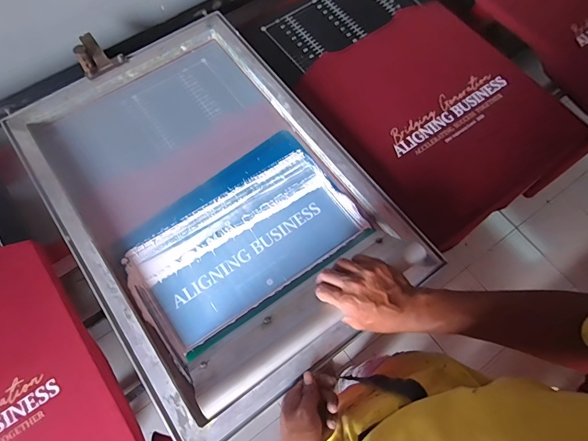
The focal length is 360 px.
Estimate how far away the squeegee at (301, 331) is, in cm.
48.7
